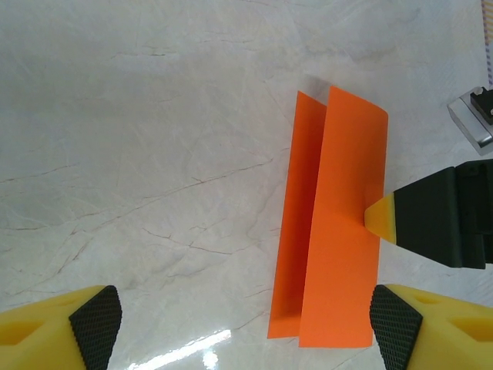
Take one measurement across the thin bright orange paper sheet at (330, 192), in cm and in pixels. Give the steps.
True span ≈ 19.1 cm
Opposite edges: (319, 346), (339, 89)
Span in pixels = √((339 − 319)² + (346 − 89)²) = 258 px
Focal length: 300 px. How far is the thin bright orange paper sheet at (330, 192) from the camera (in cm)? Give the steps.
Distance from the camera = focal length × true span ÷ span in pixels = 300 × 19.1 ÷ 258 = 22.2 cm
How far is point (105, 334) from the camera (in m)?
0.084
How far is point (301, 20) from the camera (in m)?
0.253
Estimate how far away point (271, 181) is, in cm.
22.3
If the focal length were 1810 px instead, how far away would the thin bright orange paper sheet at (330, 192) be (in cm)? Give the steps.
Distance from the camera = focal length × true span ÷ span in pixels = 1810 × 19.1 ÷ 258 = 134.0 cm
